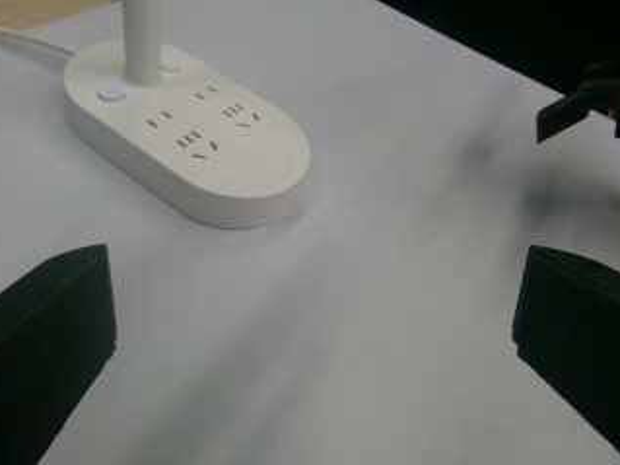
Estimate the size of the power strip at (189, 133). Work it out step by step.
Actual span ≈ 17.6 cm
Endpoints: (74, 57), (291, 201)
Span in pixels = √((291 − 74)² + (201 − 57)²) = 260 px
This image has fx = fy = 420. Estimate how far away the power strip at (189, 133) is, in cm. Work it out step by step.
Distance = focal length × actual span ÷ span in pixels = 420 × 17.6 ÷ 260 = 28.4 cm
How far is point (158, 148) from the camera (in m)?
0.248
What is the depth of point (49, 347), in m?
0.068
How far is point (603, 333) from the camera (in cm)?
7.0
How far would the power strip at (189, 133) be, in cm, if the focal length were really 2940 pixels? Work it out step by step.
Distance = focal length × actual span ÷ span in pixels = 2940 × 17.6 ÷ 260 = 199.0 cm
